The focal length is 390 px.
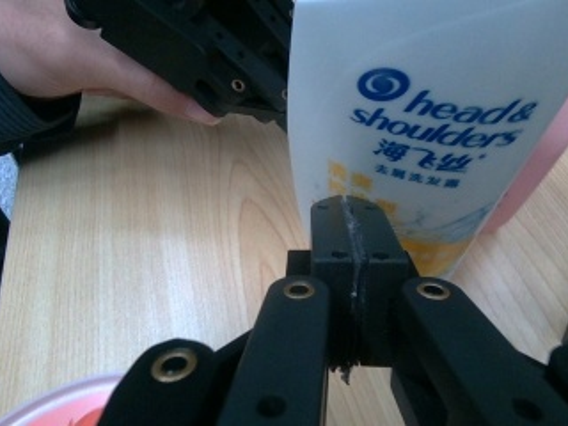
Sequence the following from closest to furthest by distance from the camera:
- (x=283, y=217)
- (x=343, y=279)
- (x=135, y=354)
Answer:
(x=343, y=279) → (x=135, y=354) → (x=283, y=217)

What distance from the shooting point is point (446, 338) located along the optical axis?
0.190 feet

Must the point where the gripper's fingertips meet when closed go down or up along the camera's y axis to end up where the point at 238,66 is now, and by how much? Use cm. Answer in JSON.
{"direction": "up", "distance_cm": 6.2}

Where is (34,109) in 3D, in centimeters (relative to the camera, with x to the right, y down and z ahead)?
(-12.6, -5.3, 20.1)

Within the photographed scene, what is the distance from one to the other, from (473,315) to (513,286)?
126 mm

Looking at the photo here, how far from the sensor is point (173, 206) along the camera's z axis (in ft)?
0.69

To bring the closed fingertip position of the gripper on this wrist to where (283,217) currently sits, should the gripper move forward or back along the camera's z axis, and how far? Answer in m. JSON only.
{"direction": "forward", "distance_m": 0.086}

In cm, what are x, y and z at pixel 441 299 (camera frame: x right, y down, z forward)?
(2.8, 1.5, 6.7)

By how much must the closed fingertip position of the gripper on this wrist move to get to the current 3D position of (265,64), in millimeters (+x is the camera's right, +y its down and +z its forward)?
(-22, -66, 43)

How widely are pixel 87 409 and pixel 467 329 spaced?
86 mm

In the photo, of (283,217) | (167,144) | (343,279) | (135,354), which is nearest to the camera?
(343,279)

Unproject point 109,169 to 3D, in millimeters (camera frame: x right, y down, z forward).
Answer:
(-101, -25, 229)

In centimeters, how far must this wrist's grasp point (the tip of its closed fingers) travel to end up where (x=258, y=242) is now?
8.5

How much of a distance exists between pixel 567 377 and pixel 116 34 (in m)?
0.17

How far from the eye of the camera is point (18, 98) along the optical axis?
0.19 metres

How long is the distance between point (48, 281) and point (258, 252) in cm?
10.2

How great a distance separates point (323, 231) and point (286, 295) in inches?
0.89

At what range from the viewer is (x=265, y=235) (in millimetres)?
194

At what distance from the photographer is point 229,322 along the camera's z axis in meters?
0.17

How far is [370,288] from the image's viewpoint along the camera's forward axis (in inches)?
3.00

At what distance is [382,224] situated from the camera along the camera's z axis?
0.291ft

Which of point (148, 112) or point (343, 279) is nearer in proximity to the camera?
point (343, 279)

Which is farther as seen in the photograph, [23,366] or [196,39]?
[23,366]

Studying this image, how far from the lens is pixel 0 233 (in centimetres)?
36.6

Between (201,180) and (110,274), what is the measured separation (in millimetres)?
66

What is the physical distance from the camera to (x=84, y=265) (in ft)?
0.64

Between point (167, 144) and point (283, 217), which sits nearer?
point (283, 217)
